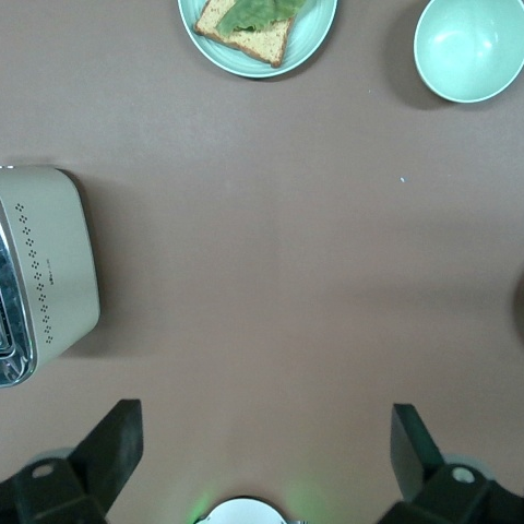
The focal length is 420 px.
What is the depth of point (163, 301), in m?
0.636
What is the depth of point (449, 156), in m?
0.570
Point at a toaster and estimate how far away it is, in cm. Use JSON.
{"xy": [20, 292], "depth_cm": 45.7}
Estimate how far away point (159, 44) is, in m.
0.551
